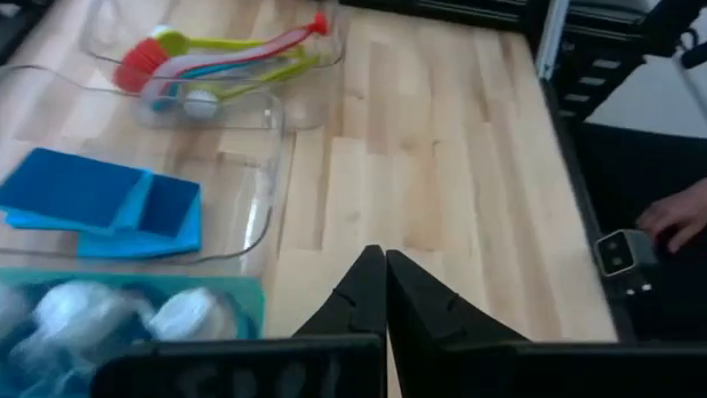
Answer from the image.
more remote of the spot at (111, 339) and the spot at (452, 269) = The spot at (452, 269).
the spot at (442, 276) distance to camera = 40.5 centimetres.
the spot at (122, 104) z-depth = 46.0 centimetres.
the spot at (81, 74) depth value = 47.2 centimetres.
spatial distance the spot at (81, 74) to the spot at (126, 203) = 26.5 centimetres.
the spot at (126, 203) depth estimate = 32.6 centimetres.
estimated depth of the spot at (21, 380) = 27.6 centimetres.
